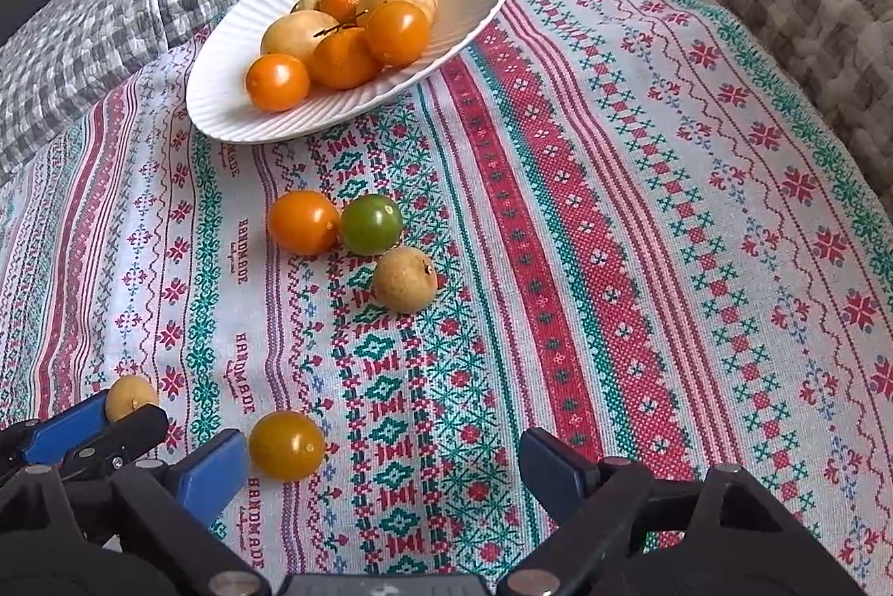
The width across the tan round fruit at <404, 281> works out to 0.025 m.
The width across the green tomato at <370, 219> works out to 0.027 m.
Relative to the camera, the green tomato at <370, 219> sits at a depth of 0.209 m.
